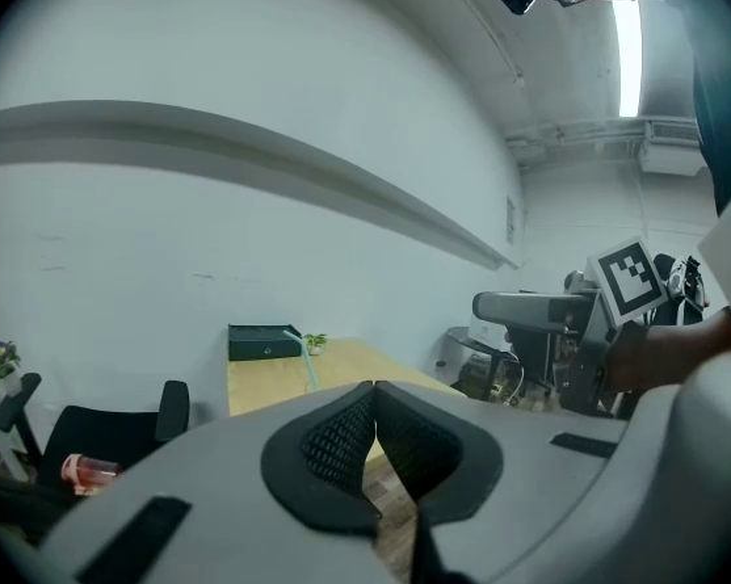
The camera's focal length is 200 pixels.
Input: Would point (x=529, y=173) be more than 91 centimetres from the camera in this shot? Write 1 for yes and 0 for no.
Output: 1
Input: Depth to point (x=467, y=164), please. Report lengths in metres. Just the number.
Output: 1.233
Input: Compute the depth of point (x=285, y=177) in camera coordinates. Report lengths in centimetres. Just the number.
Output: 69.0
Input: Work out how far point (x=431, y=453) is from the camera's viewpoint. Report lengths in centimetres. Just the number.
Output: 6.6
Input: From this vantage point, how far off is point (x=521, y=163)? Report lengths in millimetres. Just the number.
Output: 2156
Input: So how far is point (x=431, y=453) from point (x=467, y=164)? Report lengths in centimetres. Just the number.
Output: 171.9
